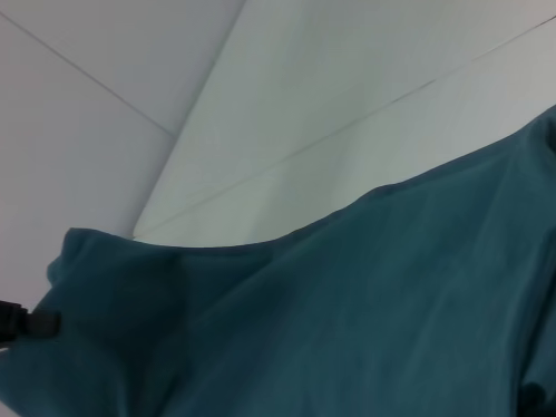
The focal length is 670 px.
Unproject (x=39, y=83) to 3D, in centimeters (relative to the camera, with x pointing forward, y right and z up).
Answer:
(100.2, -35.5, 18.7)

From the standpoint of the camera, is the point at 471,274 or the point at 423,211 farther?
the point at 423,211

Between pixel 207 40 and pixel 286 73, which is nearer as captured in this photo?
pixel 286 73

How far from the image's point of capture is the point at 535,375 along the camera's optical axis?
11.69 inches

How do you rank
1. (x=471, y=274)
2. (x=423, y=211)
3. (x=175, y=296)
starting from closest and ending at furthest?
(x=471, y=274) < (x=423, y=211) < (x=175, y=296)

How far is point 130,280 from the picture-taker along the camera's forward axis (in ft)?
1.749

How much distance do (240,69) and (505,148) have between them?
678mm

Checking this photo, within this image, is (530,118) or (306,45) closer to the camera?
(530,118)

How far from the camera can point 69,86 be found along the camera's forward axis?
1028mm

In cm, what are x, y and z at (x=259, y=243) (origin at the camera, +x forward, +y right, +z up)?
(58.9, -1.7, -3.1)

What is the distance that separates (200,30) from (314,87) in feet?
1.652

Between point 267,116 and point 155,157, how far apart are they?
33.6 centimetres

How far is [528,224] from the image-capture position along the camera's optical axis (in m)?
0.363

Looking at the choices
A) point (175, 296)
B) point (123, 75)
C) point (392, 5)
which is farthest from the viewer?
point (123, 75)

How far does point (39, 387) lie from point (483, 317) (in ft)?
1.054

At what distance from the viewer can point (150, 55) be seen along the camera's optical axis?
1.119 meters

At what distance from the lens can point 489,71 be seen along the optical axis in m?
0.486

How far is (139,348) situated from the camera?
53.0 centimetres

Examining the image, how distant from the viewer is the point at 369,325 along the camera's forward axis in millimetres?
423

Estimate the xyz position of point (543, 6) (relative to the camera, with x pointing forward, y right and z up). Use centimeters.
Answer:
(48.0, 18.6, 14.2)

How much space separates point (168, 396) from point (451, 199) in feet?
0.867

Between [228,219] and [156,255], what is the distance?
19.9 centimetres

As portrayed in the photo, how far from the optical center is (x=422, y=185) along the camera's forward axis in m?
0.466
